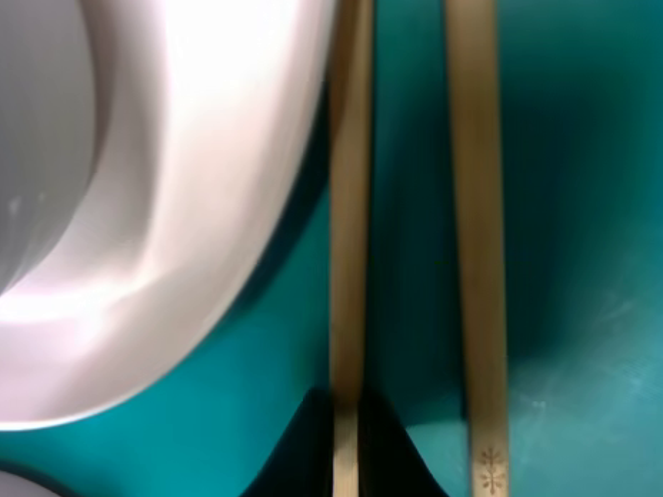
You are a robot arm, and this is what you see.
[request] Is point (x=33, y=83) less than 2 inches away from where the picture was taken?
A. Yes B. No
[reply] B
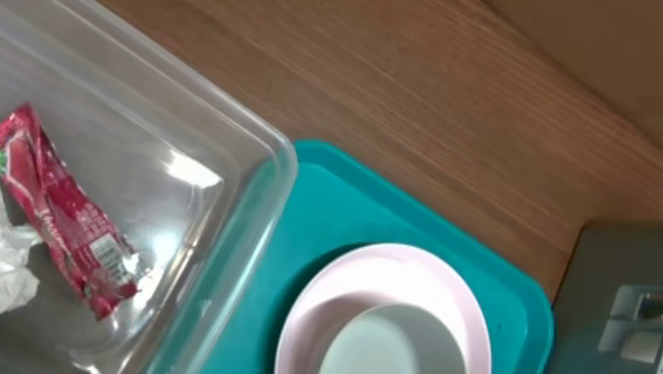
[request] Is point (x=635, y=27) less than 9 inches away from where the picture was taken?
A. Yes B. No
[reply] B
